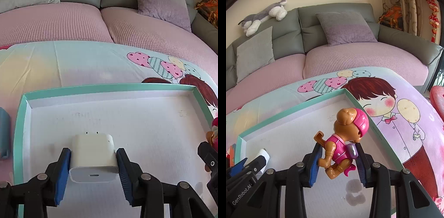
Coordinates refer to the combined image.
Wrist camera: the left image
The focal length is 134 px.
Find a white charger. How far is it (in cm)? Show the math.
Position in the image: (93, 157)
Endpoints: (70, 157), (115, 157)
Size in pixels = 115 − 70 = 45 px
Actual size ≈ 3.6 cm
Distance = focal length × actual size ÷ size in pixels = 134 × 3.6 ÷ 45 = 10.7 cm
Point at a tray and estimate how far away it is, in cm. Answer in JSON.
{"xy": [17, 142], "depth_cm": 12.0}
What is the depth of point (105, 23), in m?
0.46
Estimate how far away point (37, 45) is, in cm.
25.0
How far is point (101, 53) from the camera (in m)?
0.25
